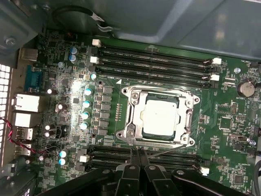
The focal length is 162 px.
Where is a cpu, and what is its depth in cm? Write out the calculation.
Position in the image: (160, 117)
Opposite edges: (156, 135), (160, 100)
Span in the image = sqrt((160 - 156)^2 + (135 - 100)^2) = 35 px
Actual span: about 4.4 cm
Distance from the camera = focal length * actual span / span in the image = 162 * 4.4 / 35 = 20.4 cm
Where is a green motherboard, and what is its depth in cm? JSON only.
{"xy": [229, 118], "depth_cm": 21.9}
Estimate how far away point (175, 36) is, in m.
0.181
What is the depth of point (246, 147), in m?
0.222
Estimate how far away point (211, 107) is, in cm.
21.7
